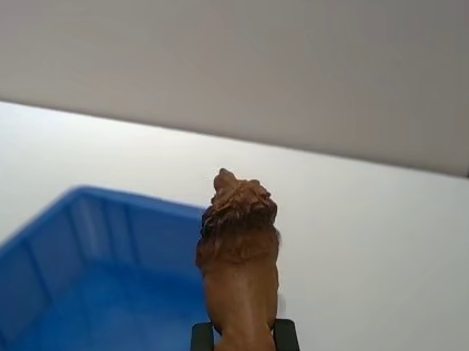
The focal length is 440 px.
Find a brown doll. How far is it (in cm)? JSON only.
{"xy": [238, 279], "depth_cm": 16.4}
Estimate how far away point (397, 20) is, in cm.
44.1
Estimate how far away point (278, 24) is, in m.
0.489
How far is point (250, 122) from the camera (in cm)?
57.3
